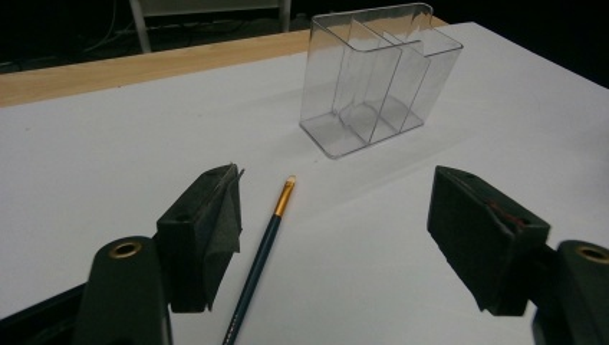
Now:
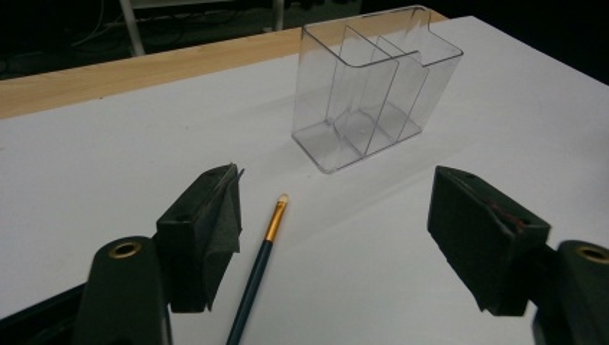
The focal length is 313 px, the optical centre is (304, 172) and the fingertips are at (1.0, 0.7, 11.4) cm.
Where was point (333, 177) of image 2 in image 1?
[339, 162]
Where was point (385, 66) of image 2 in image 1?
[389, 54]
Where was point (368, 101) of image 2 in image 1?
[372, 94]
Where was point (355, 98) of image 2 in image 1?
[360, 90]
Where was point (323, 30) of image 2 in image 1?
[332, 21]
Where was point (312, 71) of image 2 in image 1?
[320, 61]
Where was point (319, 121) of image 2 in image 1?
[325, 112]
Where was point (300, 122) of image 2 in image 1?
[308, 113]
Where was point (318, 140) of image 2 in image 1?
[324, 129]
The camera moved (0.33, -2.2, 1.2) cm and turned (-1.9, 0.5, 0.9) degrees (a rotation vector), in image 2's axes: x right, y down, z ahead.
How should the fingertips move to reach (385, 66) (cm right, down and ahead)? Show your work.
Same point in image 1: (389, 54)
Lens distortion: small
With the camera's turn undone = (389, 54) rotated by (1.9, -0.5, -0.9) degrees = (385, 41)
Parallax in y = 41 − 66 = -25 px
Pixels from centre = 41 − 172 = -131 px
Depth = (focal length × move down − pixels from centre × move ahead) / parallax = (313 × (-2.2) − (-131) × 1.2) / (-25) = (-688.6 − (-157.2)) / (-25) = -531.4 / (-25) = 21.3 cm
Right of the camera = (x − centre x) × depth / focal length = (385 − 304) × 21.3 / 313 = 5.5 cm
Down from the camera = (y − centre y) × depth / focal length = (66 − 172) × 21.3 / 313 = -7.2 cm
Offset = (right, down, depth) − fingertips = (5.5, -7.2, 21.3) − (1.0, 0.7, 11.4) = (4.5, -7.9, 9.9) cm
Would closing now pinch that exact spot? no
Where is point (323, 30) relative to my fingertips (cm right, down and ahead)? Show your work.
Same point in image 1: (332, 21)
Lens distortion: small
With the camera's turn undone = (332, 21) rotated by (1.9, -0.5, -0.9) degrees = (327, 8)
Parallax in y = 8 − 30 = -22 px
Pixels from centre = 8 − 172 = -164 px
Depth = (focal length × move down − pixels from centre × move ahead) / parallax = (313 × (-2.2) − (-164) × 1.2) / (-22) = (-688.6 − (-196.8)) / (-22) = -491.8 / (-22) = 22.4 cm
Right of the camera = (x − centre x) × depth / focal length = (323 − 304) × 22.4 / 313 = 1.4 cm
Down from the camera = (y − centre y) × depth / focal length = (30 − 172) × 22.4 / 313 = -10.2 cm
Offset = (right, down, depth) − fingertips = (1.4, -10.2, 22.4) − (1.0, 0.7, 11.4) = (0.4, -10.9, 11.0) cm
Would closing now pinch that exact spot? no
